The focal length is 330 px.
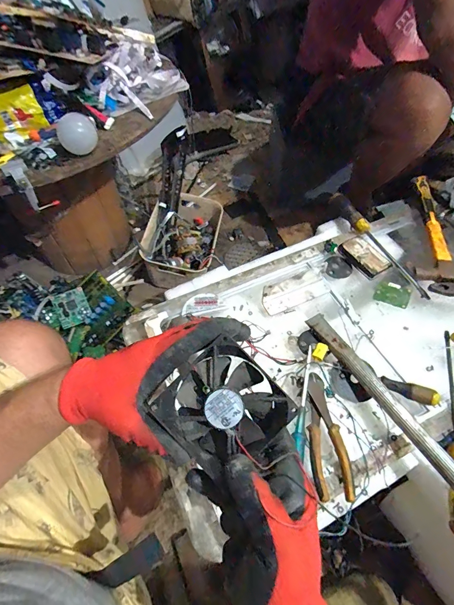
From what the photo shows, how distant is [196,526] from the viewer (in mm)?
429

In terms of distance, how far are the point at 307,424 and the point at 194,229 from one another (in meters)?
0.758

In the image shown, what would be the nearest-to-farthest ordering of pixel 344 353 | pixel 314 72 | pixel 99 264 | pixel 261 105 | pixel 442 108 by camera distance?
pixel 344 353, pixel 442 108, pixel 314 72, pixel 99 264, pixel 261 105

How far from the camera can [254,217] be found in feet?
3.901

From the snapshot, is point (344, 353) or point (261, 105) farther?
point (261, 105)

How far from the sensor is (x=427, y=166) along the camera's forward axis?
4.178 feet

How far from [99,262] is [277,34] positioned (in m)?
1.564

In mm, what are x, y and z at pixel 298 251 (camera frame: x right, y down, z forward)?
(150, -107, 694)

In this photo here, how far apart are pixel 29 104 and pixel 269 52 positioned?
1621 mm

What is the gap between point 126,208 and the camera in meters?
1.175

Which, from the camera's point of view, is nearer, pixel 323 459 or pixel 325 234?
pixel 323 459

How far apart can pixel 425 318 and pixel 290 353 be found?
0.254m

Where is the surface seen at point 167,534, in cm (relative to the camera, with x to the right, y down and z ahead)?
(-12.3, 48.0, 68.2)

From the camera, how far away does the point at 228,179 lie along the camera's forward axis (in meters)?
1.341

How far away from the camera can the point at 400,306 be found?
60.3cm

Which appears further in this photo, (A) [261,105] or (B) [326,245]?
(A) [261,105]

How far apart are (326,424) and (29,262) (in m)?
1.033

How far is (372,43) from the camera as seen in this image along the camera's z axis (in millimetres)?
800

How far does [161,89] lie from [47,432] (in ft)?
2.360

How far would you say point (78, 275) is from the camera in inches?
42.23

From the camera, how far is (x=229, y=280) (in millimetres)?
653

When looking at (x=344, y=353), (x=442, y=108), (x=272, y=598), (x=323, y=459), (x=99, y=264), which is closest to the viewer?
(x=272, y=598)

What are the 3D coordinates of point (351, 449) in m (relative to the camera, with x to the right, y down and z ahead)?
(0.177, 0.209, 0.468)
